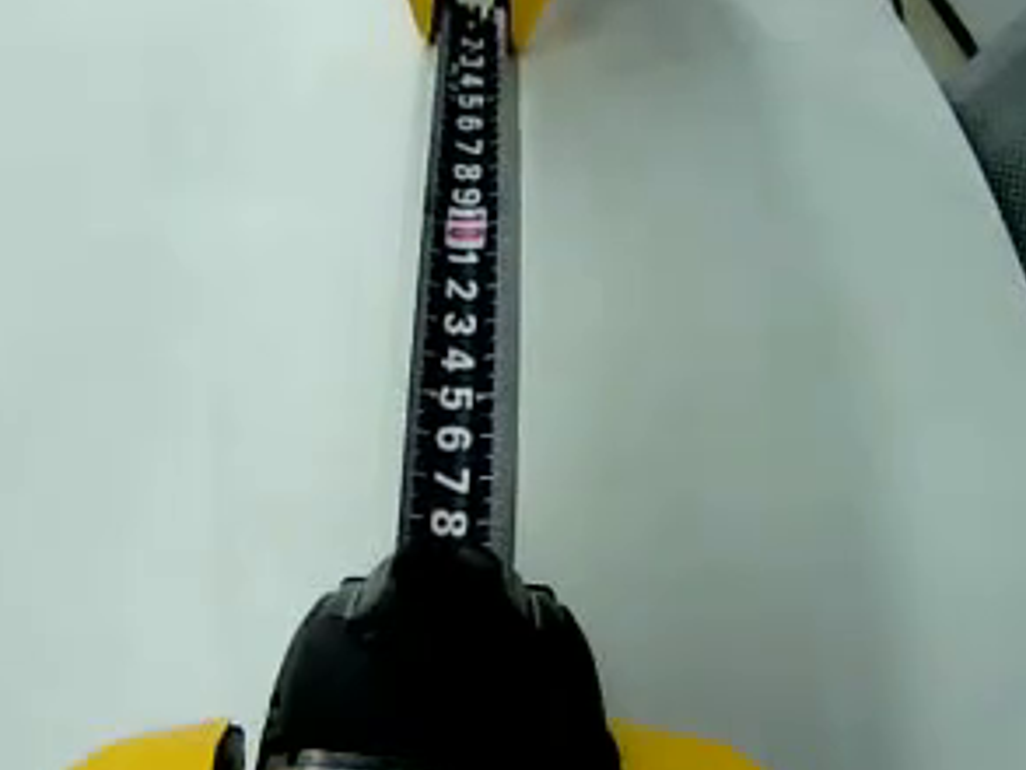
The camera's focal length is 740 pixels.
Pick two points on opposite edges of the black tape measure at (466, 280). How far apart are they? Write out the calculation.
Real size ~ 2.3 cm
Edge pixels: (421, 278), (511, 283)
Size in the image = sqrt((511 - 421)**2 + (283 - 278)**2) = 90 px
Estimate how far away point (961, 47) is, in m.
1.600
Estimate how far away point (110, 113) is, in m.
0.224
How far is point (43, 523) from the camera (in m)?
0.160
